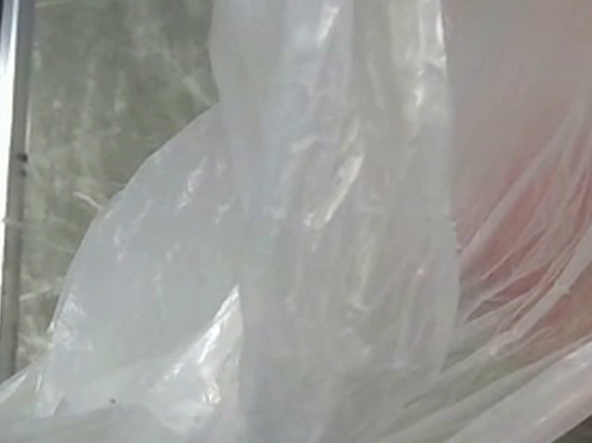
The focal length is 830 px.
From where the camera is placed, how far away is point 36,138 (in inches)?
16.26

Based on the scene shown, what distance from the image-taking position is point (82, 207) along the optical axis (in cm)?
39.2

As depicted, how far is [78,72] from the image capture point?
0.413 m

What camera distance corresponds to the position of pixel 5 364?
387 mm

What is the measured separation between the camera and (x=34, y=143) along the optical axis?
1.354ft

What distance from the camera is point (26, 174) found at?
0.412 meters

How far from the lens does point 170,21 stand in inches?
15.66

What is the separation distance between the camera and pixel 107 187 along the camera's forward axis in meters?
0.388

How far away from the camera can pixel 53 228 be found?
0.395 metres
